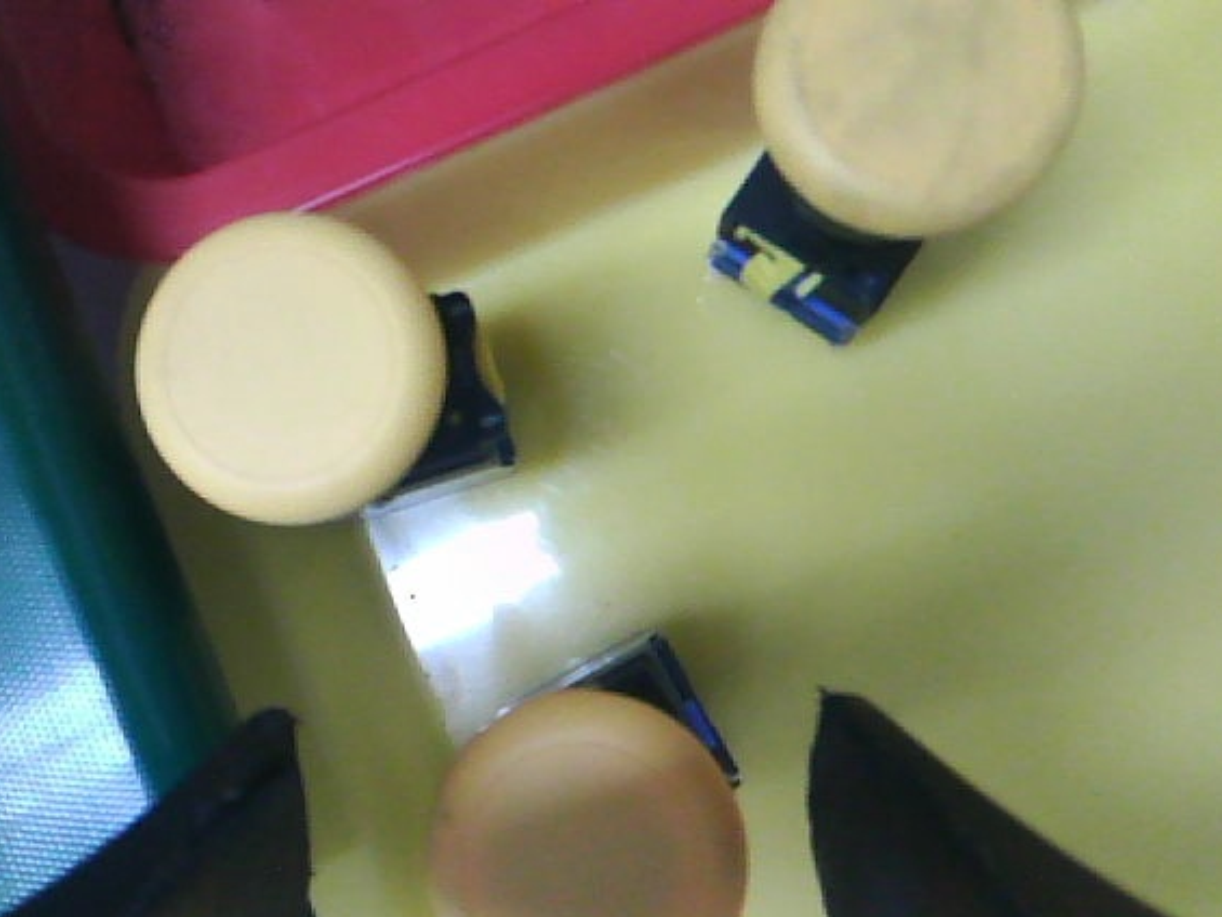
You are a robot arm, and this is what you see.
To fit around the yellow button seen at (290, 357), the fingers should spread 3.8 cm.
For the yellow tray versus the yellow button seen at (290, 357), closer to the camera is the yellow button.
